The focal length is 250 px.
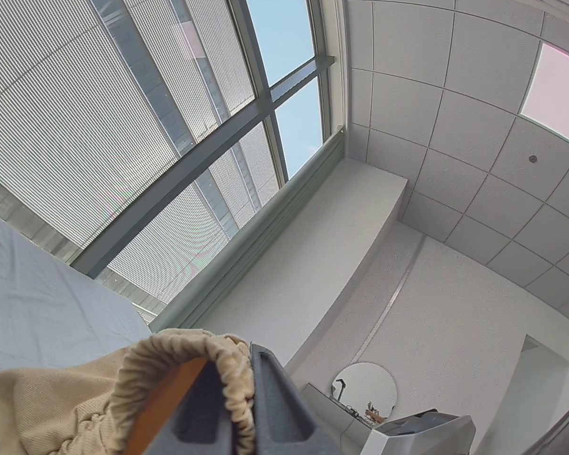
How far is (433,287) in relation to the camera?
2.71m

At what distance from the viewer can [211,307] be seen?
1.92 meters

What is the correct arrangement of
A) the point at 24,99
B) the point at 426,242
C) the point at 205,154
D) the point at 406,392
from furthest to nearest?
the point at 426,242 > the point at 406,392 > the point at 205,154 > the point at 24,99

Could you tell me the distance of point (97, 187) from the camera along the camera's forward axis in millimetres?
1005

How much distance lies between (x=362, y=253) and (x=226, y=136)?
5.088 ft

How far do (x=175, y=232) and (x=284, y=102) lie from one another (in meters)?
1.25

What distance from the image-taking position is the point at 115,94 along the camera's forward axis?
880 millimetres

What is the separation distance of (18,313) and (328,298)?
1984 millimetres

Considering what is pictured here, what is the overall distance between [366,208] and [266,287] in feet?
4.23

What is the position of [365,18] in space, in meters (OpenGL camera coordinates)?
(0.723, 1.630, -1.564)

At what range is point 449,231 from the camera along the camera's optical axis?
2.74 meters

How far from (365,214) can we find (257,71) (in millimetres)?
1671

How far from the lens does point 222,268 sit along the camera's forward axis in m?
1.84

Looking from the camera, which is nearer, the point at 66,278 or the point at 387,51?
the point at 66,278

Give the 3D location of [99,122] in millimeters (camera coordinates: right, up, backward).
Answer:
(-846, 500, -874)

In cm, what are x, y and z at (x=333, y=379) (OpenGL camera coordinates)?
(54.8, -154.8, -231.6)

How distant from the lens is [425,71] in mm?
1630

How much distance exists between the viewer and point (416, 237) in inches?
121.48

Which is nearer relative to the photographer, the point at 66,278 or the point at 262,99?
the point at 66,278

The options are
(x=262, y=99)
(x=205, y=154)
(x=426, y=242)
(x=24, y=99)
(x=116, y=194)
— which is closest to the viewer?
(x=24, y=99)

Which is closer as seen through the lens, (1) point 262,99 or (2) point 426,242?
(1) point 262,99

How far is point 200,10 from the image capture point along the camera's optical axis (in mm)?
1002

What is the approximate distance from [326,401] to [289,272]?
117.6 centimetres
